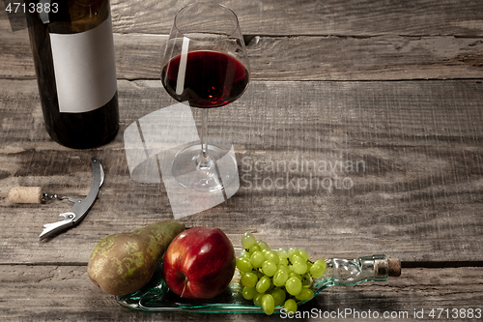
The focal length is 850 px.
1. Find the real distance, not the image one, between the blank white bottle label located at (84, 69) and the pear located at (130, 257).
About 24.9 cm.
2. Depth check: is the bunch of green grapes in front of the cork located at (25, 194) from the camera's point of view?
Yes.
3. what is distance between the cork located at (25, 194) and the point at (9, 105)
About 18.4 cm.
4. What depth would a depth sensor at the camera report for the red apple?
About 87.0 cm.
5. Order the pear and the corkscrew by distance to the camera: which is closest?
The pear.
